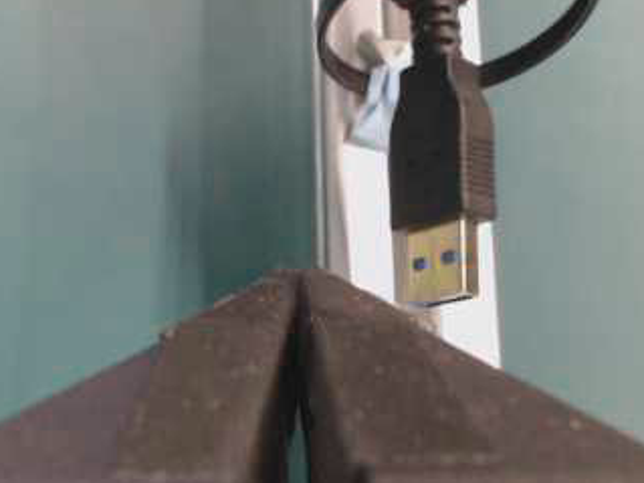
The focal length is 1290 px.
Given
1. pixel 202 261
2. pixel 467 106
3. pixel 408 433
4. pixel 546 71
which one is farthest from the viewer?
pixel 546 71

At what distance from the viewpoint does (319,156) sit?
0.252 meters

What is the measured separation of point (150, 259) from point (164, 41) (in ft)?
0.159

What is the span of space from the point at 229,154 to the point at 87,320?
0.045 m

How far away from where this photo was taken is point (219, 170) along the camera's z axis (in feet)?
0.853

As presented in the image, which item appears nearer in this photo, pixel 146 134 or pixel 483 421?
pixel 483 421

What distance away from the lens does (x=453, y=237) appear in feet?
0.656

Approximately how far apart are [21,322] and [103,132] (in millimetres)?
43

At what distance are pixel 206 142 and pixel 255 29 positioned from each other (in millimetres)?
28

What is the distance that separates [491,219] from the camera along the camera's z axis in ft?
0.672

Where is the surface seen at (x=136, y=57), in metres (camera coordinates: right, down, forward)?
(-0.039, -0.038, 0.266)

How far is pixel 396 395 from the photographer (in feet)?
0.320

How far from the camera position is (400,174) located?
8.30 inches

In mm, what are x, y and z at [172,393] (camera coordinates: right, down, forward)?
(-12, 12, 99)

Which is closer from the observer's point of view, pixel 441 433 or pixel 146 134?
pixel 441 433

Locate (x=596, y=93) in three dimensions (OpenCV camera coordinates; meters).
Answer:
(0.058, -0.031, 0.277)

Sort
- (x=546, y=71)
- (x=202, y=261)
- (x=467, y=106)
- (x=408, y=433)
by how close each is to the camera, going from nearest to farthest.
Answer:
(x=408, y=433), (x=467, y=106), (x=202, y=261), (x=546, y=71)

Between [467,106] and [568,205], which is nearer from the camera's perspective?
[467,106]

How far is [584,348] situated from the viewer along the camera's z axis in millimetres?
257

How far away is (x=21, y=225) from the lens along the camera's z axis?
0.251m

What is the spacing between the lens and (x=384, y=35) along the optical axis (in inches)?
9.26

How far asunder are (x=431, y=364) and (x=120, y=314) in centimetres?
14.8
